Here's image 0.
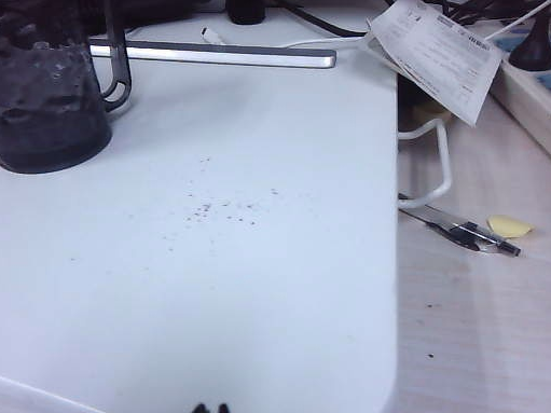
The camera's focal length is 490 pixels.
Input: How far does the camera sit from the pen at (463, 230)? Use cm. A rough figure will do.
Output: Roughly 32cm.
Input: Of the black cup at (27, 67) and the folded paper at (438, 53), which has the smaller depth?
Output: It's the black cup.
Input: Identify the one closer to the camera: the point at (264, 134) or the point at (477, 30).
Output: The point at (264, 134) is the nearer one.
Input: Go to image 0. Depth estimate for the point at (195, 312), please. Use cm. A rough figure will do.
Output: Somewhere near 20cm.
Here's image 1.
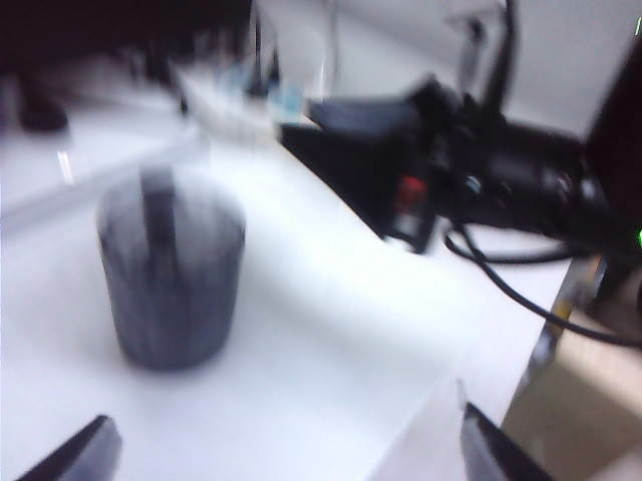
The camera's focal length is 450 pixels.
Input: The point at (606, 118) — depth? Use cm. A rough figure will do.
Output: It's 21cm away.
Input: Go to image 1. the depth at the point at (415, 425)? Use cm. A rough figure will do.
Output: Depth: 34cm.
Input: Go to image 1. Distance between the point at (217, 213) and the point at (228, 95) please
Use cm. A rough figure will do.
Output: 36cm
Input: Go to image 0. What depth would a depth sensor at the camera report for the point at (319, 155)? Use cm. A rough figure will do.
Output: The camera is 29cm from the point at (319, 155).
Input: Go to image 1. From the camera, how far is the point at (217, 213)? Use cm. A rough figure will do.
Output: Roughly 27cm from the viewpoint.
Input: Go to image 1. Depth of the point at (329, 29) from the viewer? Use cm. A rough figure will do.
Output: Approximately 65cm.
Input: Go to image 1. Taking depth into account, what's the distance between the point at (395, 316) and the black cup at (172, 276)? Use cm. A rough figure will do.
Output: About 20cm apart.
